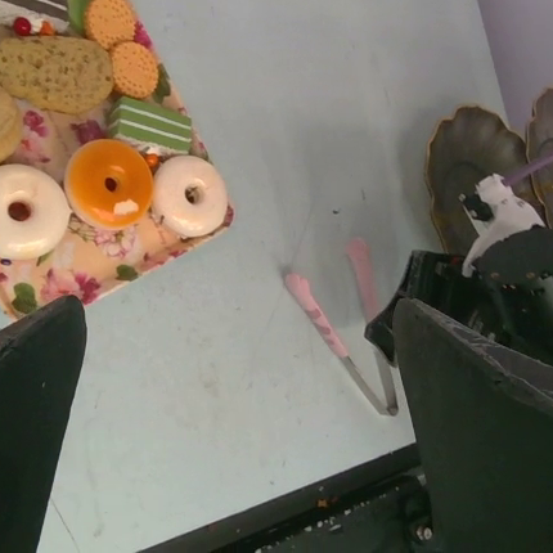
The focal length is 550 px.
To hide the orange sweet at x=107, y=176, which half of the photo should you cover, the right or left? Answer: left
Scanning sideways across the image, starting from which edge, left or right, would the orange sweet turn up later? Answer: right
